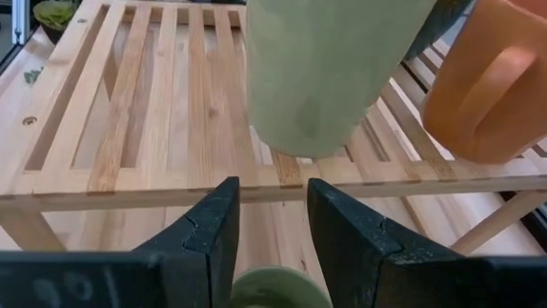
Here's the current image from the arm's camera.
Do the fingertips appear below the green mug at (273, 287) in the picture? no
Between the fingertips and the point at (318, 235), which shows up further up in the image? the fingertips
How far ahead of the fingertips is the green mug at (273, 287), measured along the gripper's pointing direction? about 0.095 meters
